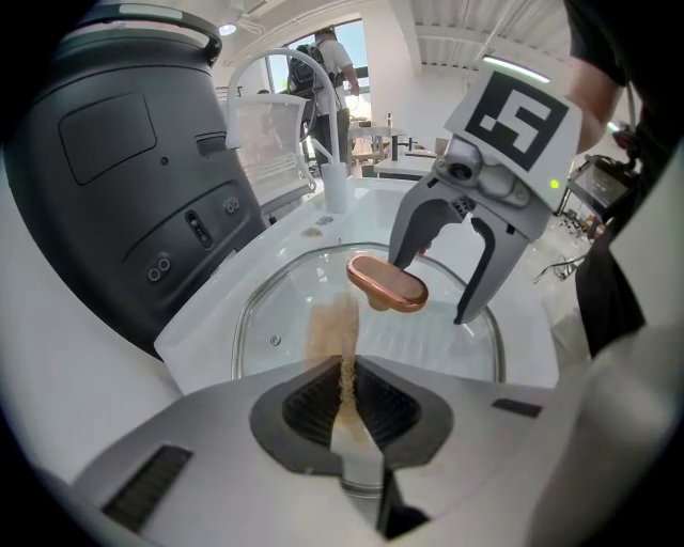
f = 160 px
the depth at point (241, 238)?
39.4 centimeters, roughly.
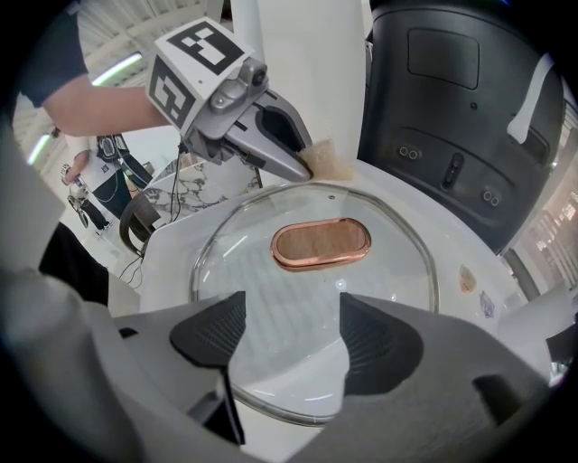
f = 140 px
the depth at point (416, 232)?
15.8 centimeters, roughly.
